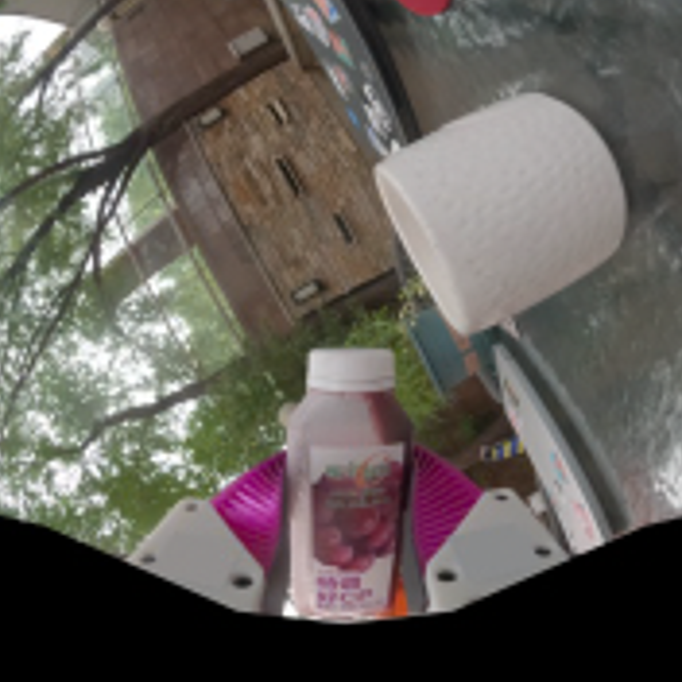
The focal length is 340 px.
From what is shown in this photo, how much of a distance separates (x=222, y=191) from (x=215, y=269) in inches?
32.35

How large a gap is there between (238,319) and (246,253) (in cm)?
71.7

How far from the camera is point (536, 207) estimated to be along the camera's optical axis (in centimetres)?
10.2

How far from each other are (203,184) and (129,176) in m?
0.964

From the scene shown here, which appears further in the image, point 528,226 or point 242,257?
point 242,257

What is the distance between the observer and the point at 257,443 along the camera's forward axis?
3.280m

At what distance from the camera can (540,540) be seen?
71 mm

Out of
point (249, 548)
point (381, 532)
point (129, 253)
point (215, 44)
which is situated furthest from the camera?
point (129, 253)

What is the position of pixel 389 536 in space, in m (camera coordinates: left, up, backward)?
(-0.019, -0.078, -0.117)

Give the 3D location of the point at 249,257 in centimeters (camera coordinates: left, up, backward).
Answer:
(93.9, 84.3, -331.6)

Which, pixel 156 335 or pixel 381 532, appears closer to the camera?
pixel 381 532

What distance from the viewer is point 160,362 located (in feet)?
11.761

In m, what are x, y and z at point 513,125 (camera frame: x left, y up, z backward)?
(-0.070, 0.086, -0.103)

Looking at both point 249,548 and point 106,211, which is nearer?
point 249,548

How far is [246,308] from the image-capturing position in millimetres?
3496

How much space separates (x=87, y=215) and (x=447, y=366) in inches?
167.17

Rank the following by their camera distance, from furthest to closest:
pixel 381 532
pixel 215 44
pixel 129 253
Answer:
1. pixel 129 253
2. pixel 215 44
3. pixel 381 532

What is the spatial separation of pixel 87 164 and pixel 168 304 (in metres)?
2.039

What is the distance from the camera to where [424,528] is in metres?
0.090

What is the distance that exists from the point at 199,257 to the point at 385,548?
3.653m

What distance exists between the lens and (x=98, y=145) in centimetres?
268.5

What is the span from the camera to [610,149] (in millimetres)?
96

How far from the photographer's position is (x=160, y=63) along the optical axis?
2378 mm
